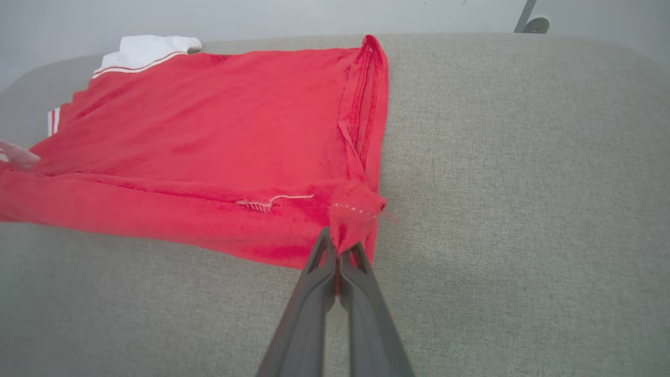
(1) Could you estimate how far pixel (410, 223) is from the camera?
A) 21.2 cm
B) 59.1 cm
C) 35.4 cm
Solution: A) 21.2 cm
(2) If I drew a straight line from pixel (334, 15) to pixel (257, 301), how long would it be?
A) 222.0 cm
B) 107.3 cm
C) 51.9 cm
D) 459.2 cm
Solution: C) 51.9 cm
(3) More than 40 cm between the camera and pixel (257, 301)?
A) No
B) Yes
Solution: A) No
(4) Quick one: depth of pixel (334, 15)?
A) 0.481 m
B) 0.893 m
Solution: A) 0.481 m
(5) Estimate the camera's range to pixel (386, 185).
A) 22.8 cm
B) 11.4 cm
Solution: A) 22.8 cm
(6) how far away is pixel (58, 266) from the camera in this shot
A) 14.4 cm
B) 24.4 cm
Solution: B) 24.4 cm
